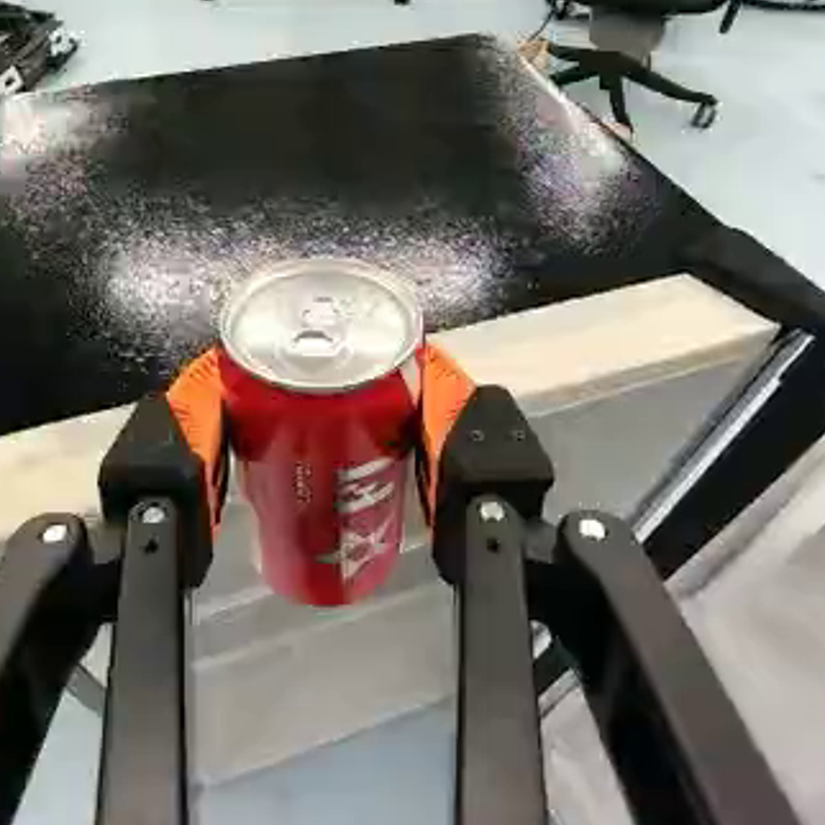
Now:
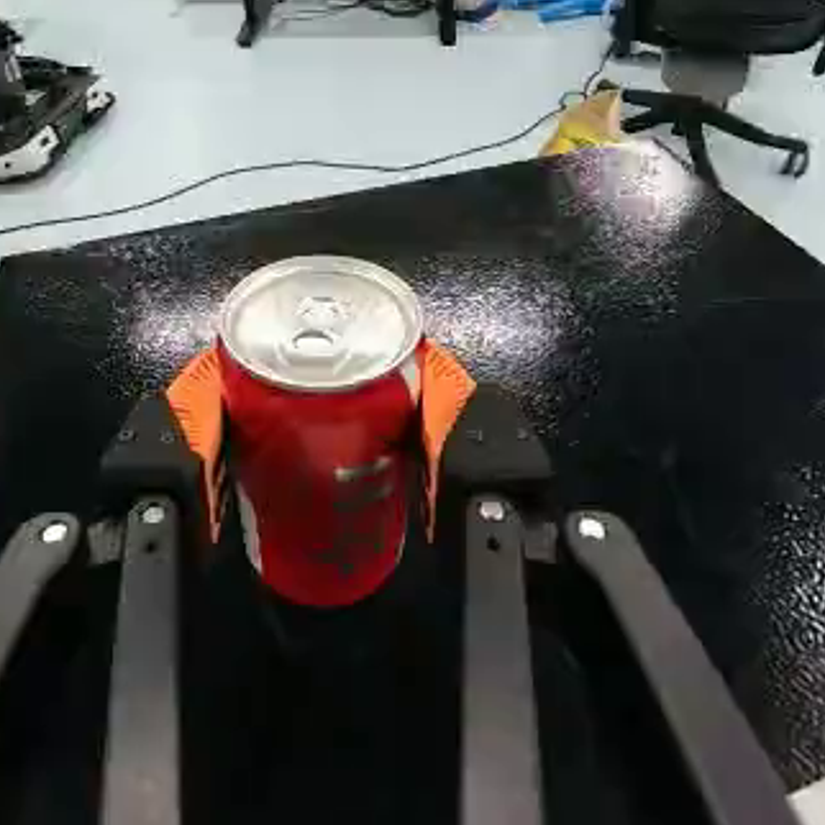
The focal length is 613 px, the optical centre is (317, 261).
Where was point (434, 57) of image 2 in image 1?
[388, 15]
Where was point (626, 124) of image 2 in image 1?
[556, 78]
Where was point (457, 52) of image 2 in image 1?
[410, 11]
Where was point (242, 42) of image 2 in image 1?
out of view
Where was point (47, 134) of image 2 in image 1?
[11, 75]
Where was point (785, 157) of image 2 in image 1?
[695, 110]
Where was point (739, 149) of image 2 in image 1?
[654, 102]
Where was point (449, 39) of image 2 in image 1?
out of view
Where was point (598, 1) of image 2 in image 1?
out of view
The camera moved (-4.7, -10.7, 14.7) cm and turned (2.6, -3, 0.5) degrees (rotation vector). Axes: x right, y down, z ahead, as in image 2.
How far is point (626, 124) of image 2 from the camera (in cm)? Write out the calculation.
Same point in image 1: (556, 78)
Lens distortion: small
Corrected for the turn = (556, 78) rotated by (-2.6, 3, -0.5) degrees = (589, 102)
Parallax in x = 589 - 626 = -37 px
Pixels from centre = 589 - 317 = 272 px
Depth = (focal length * move right - pixels from centre * move ahead) / parallax = (613 * (-4.7) - 272 * 14.7) / (-37) = (-2881.1 - 3998.4) / (-37) = -6879.5 / (-37) = 185.9 cm
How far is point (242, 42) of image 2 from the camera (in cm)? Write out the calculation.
Same point in image 1: out of view, so can't triangulate
Estimated depth ≈ 265.5 cm
